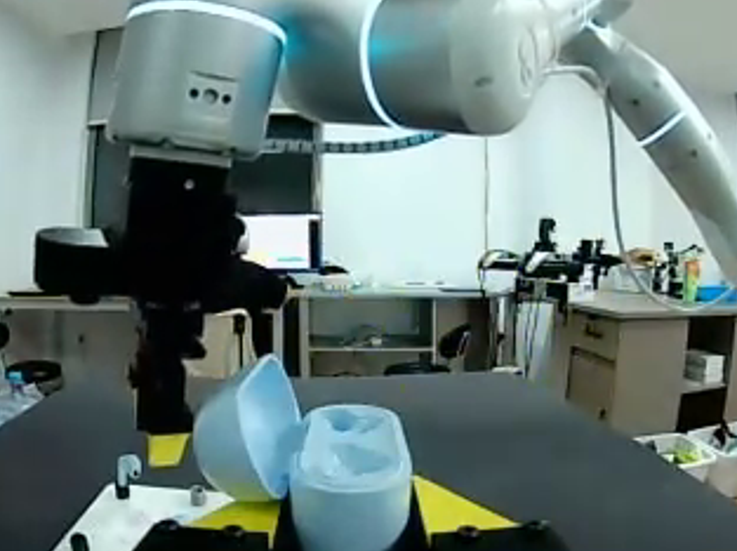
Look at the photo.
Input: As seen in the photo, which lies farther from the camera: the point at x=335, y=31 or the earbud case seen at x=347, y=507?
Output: point at x=335, y=31
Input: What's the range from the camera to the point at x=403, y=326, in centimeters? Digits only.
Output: 269.5
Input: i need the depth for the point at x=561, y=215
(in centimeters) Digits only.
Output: 291.4
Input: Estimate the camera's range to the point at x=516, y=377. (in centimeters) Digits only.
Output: 71.4
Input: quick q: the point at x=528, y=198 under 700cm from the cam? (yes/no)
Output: yes
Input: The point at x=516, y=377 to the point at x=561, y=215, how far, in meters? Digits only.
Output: 2.466
